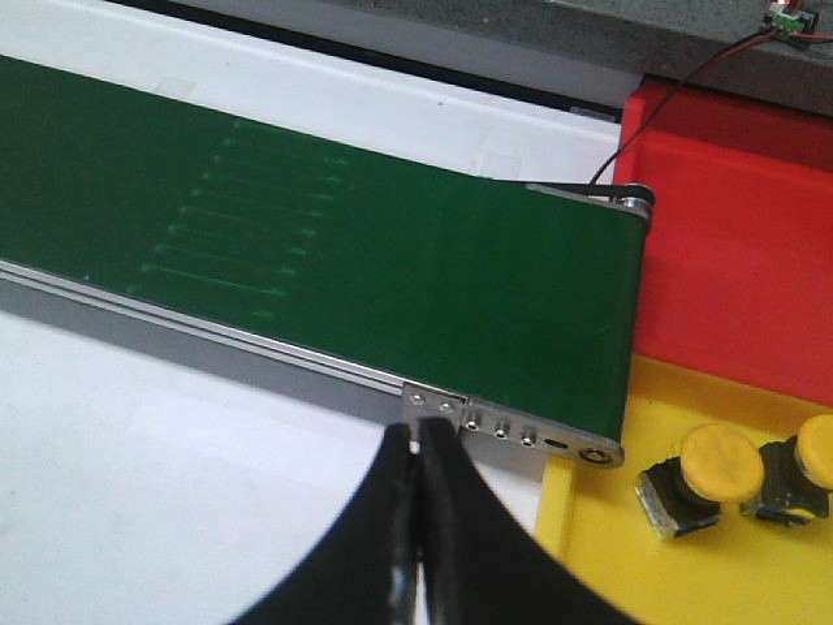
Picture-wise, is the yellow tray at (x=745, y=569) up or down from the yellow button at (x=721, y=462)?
down
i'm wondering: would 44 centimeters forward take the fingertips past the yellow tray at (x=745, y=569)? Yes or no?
yes
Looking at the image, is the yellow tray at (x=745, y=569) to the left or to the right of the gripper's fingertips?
right
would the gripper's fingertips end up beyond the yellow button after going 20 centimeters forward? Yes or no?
yes
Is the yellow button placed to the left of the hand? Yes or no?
no
